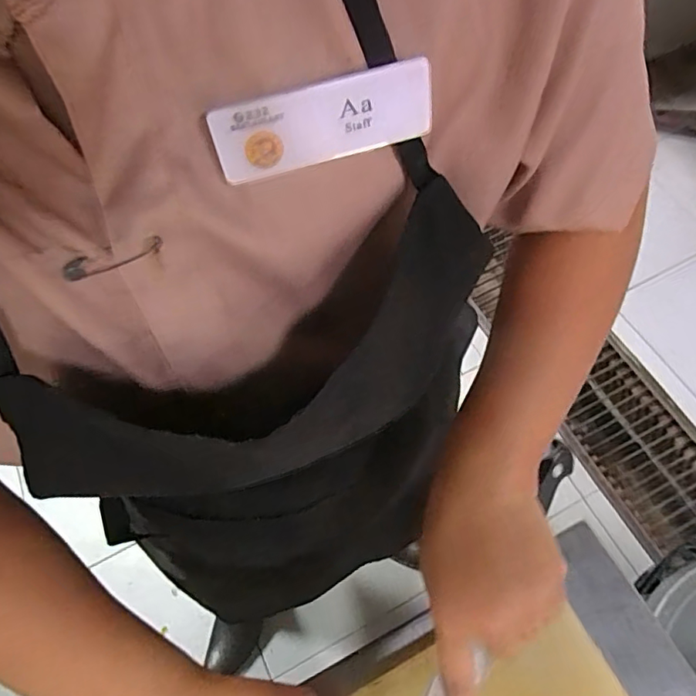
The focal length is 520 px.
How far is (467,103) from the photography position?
203 mm

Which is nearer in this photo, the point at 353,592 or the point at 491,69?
the point at 491,69

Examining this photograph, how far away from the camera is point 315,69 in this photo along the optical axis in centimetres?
17.0

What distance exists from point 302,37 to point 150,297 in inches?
4.01

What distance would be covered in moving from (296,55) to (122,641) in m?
0.30

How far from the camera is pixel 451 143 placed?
0.715ft

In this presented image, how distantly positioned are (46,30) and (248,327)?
0.11 meters

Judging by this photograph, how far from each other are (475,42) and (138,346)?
168mm

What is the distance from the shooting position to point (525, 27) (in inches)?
7.26

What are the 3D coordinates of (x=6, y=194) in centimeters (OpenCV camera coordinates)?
(-10.9, -4.9, 16.8)

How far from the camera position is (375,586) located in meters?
1.23

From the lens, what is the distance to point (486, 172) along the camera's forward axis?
0.753 ft

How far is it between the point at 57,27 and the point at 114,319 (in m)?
0.09

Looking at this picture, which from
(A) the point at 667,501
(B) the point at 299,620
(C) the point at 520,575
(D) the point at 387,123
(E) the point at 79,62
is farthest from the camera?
(A) the point at 667,501

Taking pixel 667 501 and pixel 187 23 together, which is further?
pixel 667 501

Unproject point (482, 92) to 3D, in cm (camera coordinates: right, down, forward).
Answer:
(5.1, -9.8, 20.0)

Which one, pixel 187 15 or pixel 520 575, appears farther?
pixel 520 575

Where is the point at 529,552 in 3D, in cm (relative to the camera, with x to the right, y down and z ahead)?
(9.6, 10.8, 27.8)

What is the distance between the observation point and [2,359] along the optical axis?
0.604 feet

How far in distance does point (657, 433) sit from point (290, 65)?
5.195 feet

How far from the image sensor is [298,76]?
0.557 ft

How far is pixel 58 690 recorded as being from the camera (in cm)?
27.2

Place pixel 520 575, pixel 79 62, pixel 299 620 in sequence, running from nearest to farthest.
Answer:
pixel 79 62, pixel 520 575, pixel 299 620
